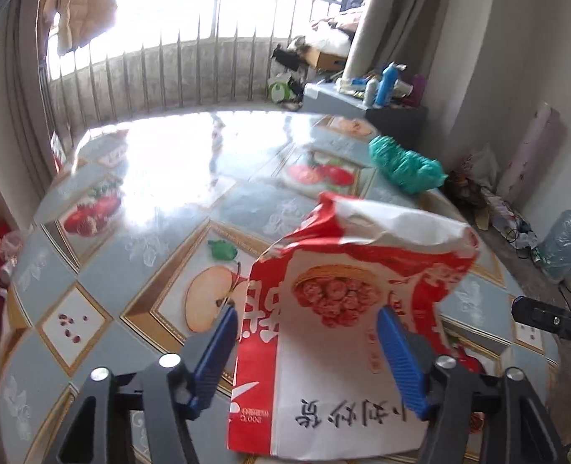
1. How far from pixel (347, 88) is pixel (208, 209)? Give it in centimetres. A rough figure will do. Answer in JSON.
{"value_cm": 97}
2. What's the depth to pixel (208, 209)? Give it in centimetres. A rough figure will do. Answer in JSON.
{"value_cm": 27}
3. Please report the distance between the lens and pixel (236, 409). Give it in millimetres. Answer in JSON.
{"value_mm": 134}
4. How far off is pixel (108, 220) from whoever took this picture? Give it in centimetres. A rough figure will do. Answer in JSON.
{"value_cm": 24}
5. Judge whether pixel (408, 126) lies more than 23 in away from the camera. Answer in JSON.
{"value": true}
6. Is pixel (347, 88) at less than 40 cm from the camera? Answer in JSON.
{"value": false}
